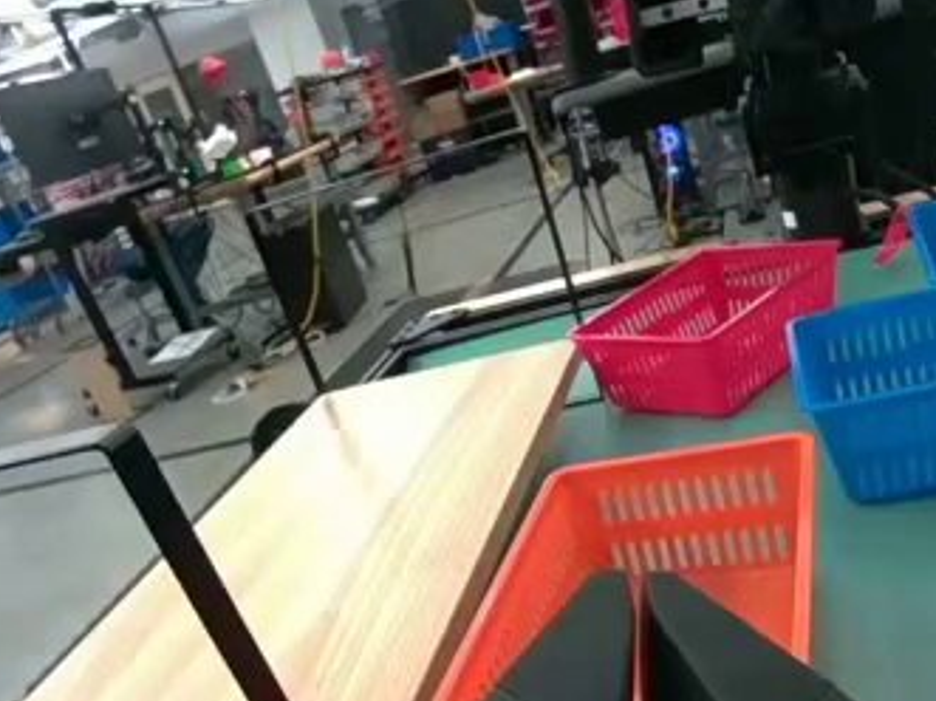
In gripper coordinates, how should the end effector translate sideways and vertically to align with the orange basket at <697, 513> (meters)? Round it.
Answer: Move the gripper 0.06 m to the right and 0.12 m down.
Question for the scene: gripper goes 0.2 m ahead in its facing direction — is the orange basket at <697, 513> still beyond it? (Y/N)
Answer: Y
